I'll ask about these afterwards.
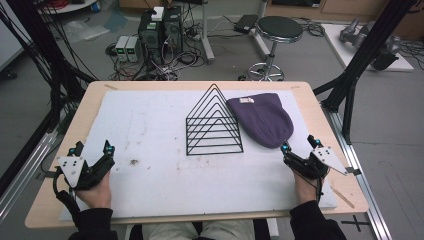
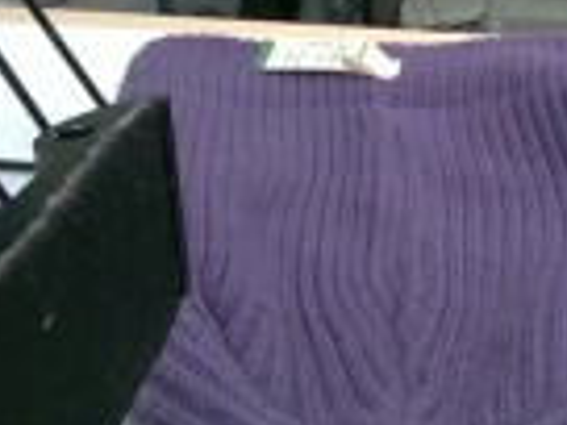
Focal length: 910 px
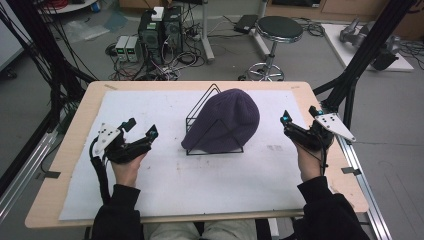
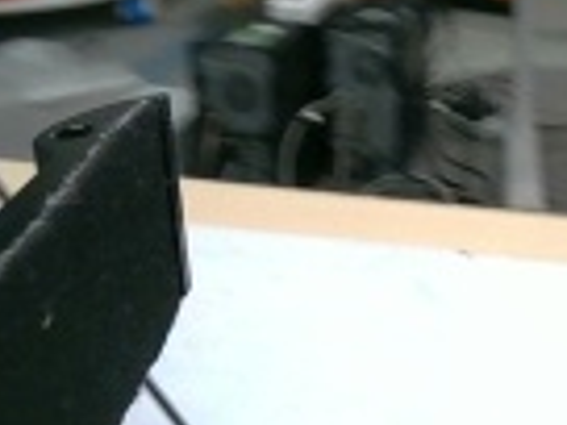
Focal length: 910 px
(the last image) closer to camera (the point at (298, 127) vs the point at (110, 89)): point at (298, 127)
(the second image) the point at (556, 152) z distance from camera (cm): 29.1
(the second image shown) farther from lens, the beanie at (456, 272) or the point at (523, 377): beanie at (456, 272)
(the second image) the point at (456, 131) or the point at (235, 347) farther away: point at (456, 131)
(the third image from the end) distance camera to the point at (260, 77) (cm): 35.5
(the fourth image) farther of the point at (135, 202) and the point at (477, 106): point at (477, 106)
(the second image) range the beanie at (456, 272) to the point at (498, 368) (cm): 4.0
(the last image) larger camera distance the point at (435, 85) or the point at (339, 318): point at (435, 85)
